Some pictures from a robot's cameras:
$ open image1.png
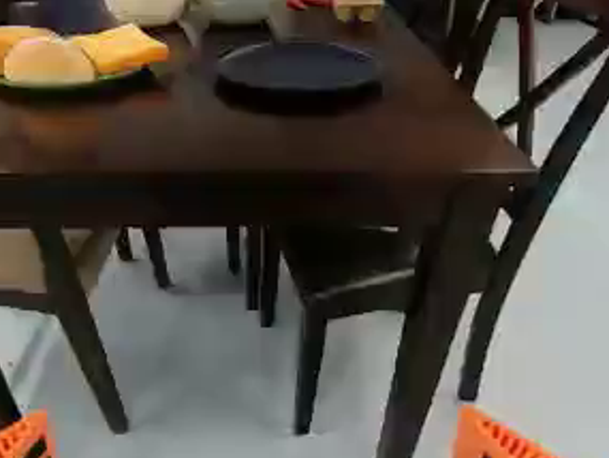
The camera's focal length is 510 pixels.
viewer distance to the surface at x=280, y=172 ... 551 millimeters
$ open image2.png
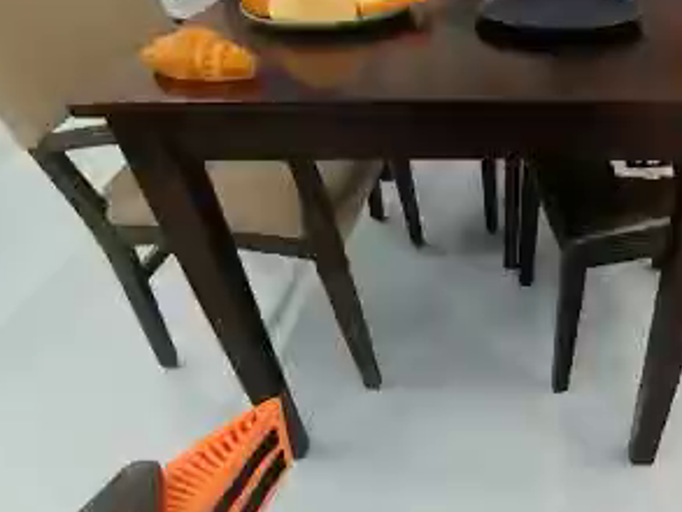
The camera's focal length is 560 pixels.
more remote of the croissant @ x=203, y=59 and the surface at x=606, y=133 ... The croissant @ x=203, y=59
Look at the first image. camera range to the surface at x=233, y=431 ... 1069 millimeters
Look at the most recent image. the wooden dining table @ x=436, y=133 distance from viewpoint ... 634 millimeters
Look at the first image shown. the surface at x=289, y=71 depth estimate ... 815 millimeters
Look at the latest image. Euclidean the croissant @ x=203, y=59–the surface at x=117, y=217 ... 522 millimeters
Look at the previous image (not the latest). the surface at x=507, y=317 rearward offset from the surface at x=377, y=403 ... 300 millimeters
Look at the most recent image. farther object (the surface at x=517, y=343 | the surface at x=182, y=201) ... The surface at x=517, y=343
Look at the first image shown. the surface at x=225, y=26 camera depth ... 1071 millimeters
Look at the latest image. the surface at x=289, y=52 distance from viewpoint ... 792 millimeters
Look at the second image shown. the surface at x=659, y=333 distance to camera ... 734 millimeters
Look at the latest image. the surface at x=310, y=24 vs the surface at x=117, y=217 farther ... The surface at x=117, y=217
